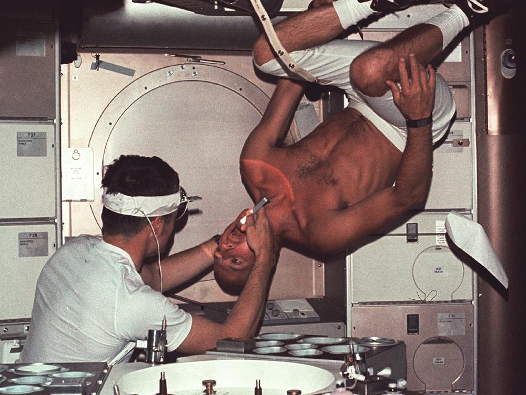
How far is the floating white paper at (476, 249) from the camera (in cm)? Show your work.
Edge pixels: (444, 224), (508, 279)
Physical size ≈ 37.5 cm
Size in the image = √((508 - 444)² + (279 - 224)²) = 84 px
Focal length ≈ 740 px
Depth = focal length · physical size / size in the image = 740 · 37.5 / 84 = 330.4 cm
